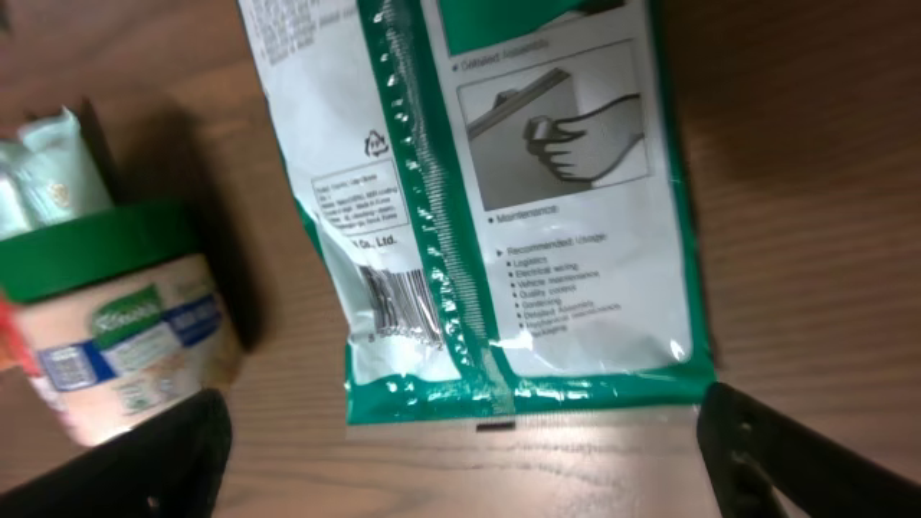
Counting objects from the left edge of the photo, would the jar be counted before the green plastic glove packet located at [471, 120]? yes
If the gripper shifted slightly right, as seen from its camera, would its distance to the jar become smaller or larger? larger
